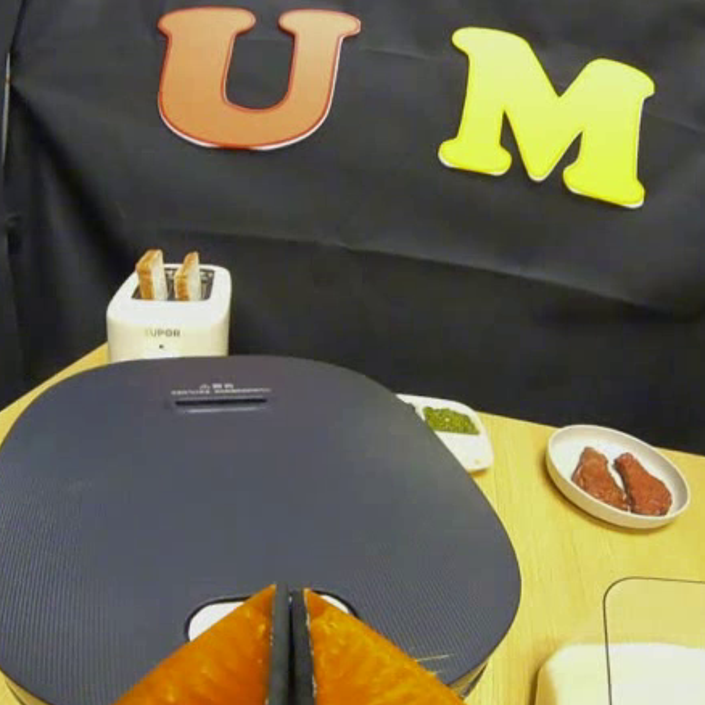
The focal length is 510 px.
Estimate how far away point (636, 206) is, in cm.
60.6
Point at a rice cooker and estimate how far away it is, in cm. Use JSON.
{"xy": [234, 517], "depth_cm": 19.5}
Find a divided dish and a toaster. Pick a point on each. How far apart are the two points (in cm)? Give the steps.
Divided dish: pixel (451, 425), depth ≈ 58.0 cm
Toaster: pixel (168, 311), depth ≈ 46.7 cm
Difference across the image ≈ 32.5 cm
Depth difference = 58.0 - 46.7 = 11.3 cm
Distance = sqrt(difference across the image^2 + depth difference^2) = sqrt(32.5^2 + 11.3^2) = 34.4 cm
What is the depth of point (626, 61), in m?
0.501
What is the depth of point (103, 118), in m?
0.627
